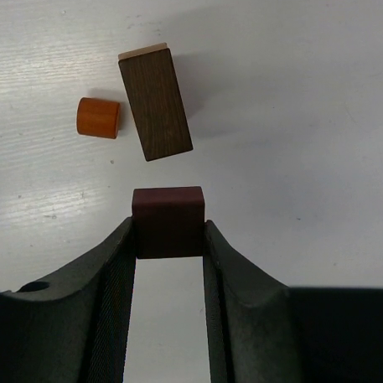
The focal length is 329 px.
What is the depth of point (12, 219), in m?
0.296
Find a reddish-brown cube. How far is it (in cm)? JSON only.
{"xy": [168, 221], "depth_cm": 13.3}
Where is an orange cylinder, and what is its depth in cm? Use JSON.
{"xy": [99, 117], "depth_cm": 24.9}
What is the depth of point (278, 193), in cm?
30.8
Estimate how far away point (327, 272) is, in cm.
33.8
